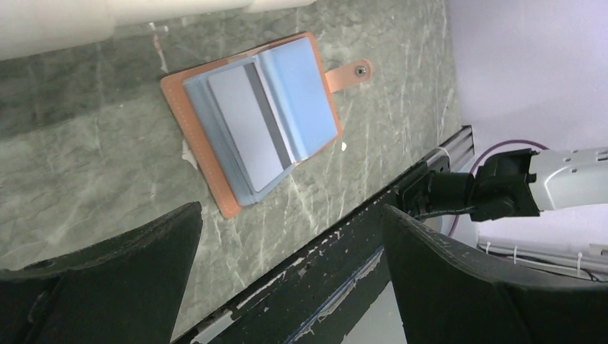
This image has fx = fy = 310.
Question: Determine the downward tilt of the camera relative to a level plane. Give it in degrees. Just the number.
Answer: 43

